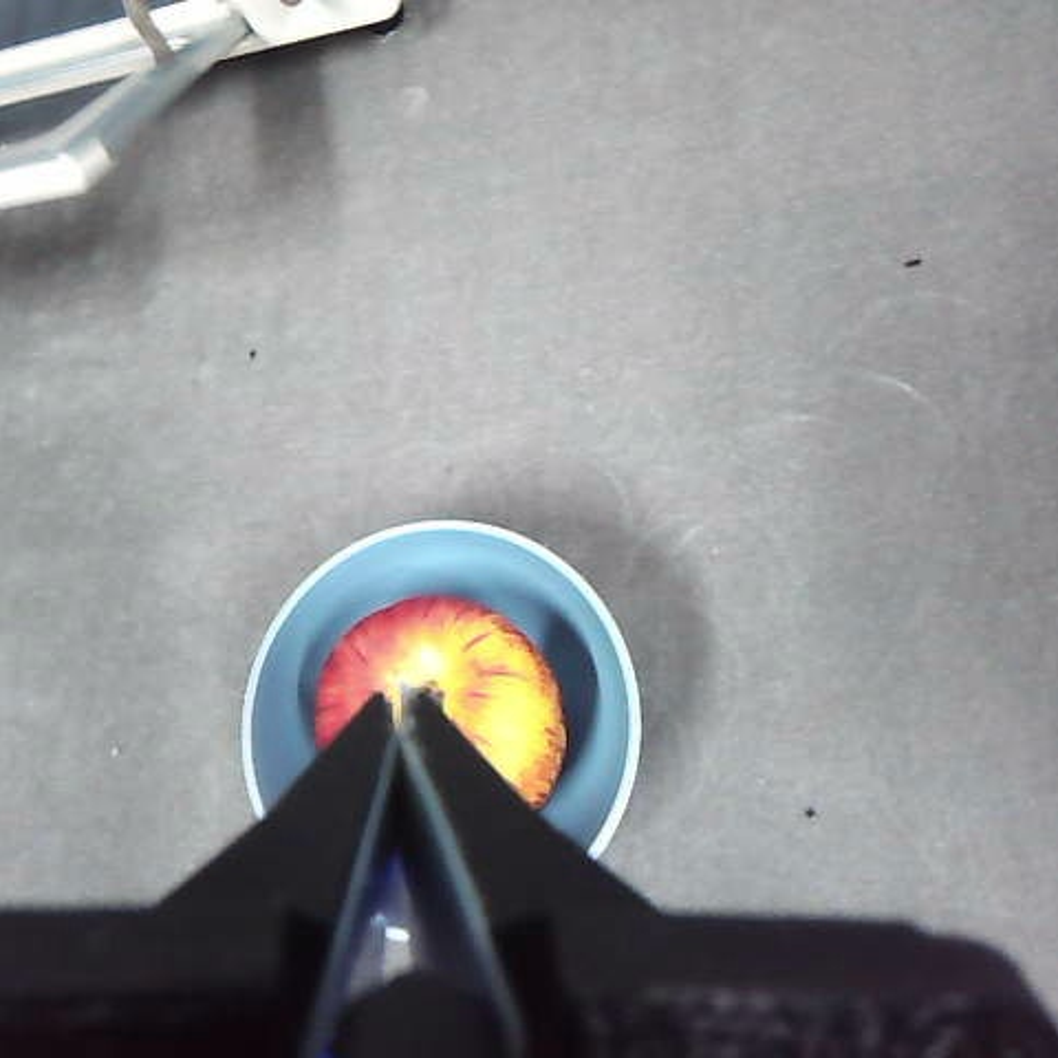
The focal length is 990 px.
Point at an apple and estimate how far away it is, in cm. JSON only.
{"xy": [446, 644], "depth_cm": 28.6}
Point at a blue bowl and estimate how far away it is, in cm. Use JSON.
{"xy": [497, 567], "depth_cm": 31.7}
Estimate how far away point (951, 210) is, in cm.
33.9
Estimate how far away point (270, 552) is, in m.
0.386
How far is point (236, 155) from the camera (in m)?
0.448
